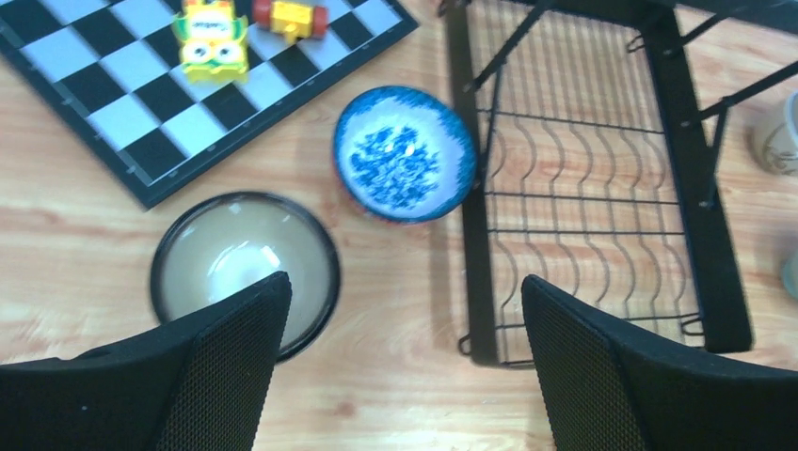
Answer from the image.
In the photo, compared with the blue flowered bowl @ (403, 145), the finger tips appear lower.
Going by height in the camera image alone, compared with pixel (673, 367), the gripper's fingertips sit higher.
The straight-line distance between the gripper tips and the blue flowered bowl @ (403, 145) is 24.5 cm.
